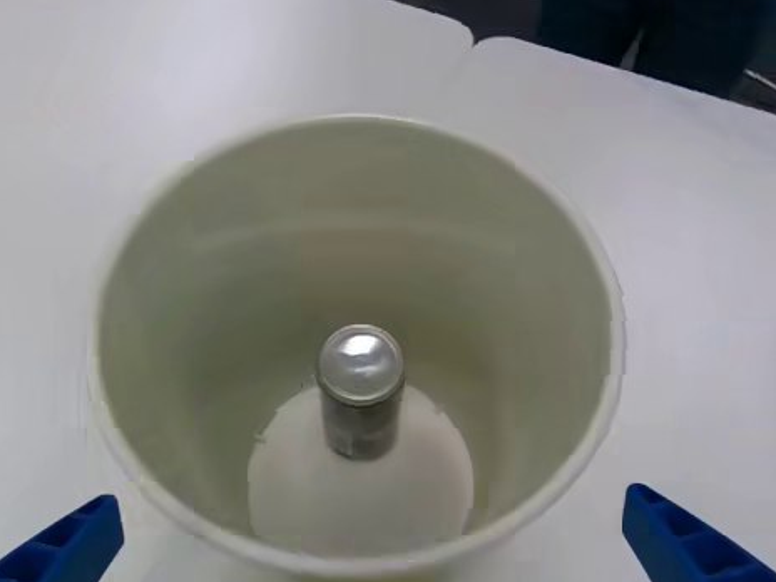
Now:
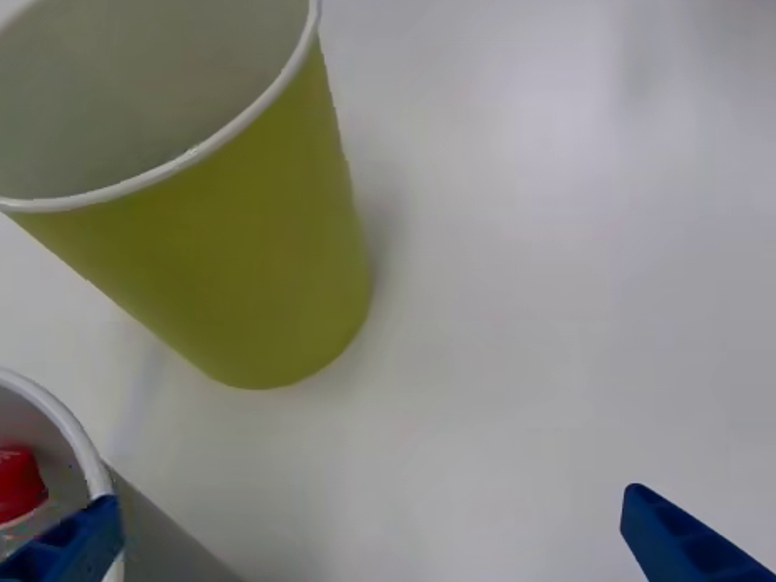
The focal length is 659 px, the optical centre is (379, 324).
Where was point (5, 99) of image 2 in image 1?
[176, 247]
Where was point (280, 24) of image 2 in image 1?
[524, 266]
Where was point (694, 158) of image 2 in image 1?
out of view
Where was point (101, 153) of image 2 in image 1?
[247, 298]
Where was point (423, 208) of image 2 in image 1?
hidden
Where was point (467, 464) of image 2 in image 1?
out of view
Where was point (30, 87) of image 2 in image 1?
[206, 232]
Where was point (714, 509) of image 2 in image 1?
out of view
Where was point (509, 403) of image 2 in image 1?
out of view
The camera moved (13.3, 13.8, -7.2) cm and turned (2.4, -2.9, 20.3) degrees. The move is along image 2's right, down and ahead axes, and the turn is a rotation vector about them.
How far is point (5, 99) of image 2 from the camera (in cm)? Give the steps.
Match in image 1: (176, 247)
Lens distortion: small
Without the rotation = (176, 247) rotated by (-2.4, 2.9, -20.3) degrees = (203, 343)
Disparity in y = 343 − 99 = 244 px
Pixels from centre = 343 − 324 = 19 px
Depth = (focal length × move down − pixels from centre × move ahead) ÷ disparity = (659 × 13.8 − 19 × (-7.2)) ÷ 244 = (9094.2 − (-136.8)) ÷ 244 = 9231 ÷ 244 = 37.8 cm
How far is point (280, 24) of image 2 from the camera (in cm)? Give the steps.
Match in image 1: (524, 266)
Lens distortion: small
Without the rotation = (524, 266) rotated by (-2.4, 2.9, -20.3) degrees = (533, 240)
Disparity in x = 533 − 280 = 253 px
Pixels from centre = 533 − 379 = 154 px
Depth = (focal length × move right − pixels from centre × move ahead) ÷ disparity = (659 × 13.3 − 154 × (-7.2)) ÷ 253 = (8764.7 − (-1108.8)) ÷ 253 = 9873.5 ÷ 253 = 39.0 cm
